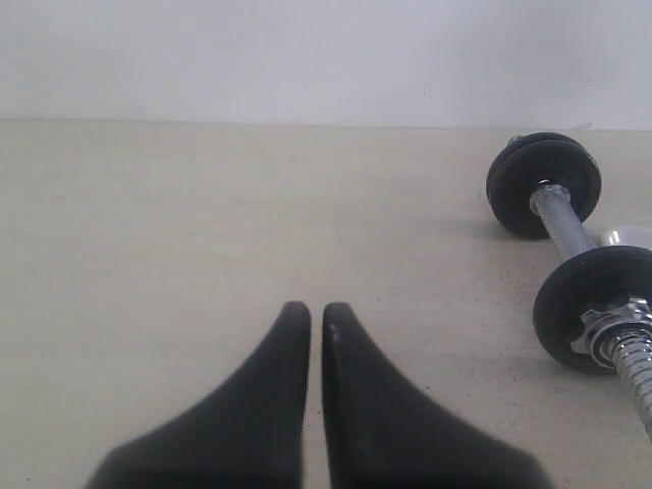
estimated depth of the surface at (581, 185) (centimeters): 43.4
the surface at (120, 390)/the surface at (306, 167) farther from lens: surface at (306, 167)
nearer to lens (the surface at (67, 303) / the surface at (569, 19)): surface at (67, 303)
